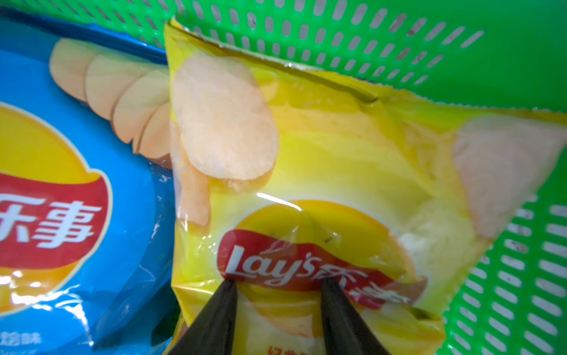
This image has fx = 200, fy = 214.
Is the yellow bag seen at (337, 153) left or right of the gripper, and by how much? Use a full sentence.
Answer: To be in line with the yellow bag seen at (337, 153), the fingertips should slide 0.020 meters right.
